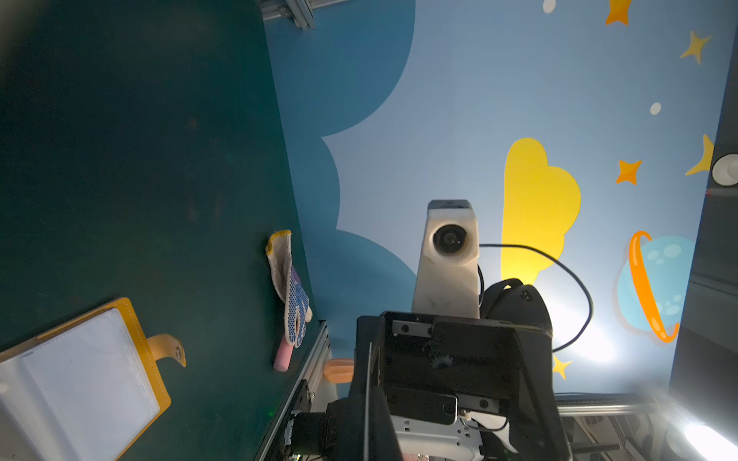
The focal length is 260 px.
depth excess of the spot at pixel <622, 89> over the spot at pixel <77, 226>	363 mm
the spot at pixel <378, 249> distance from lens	698 mm
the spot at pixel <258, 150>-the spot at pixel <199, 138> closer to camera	The spot at pixel <199, 138>
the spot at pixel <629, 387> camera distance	731 mm
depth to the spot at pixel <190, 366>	274 mm
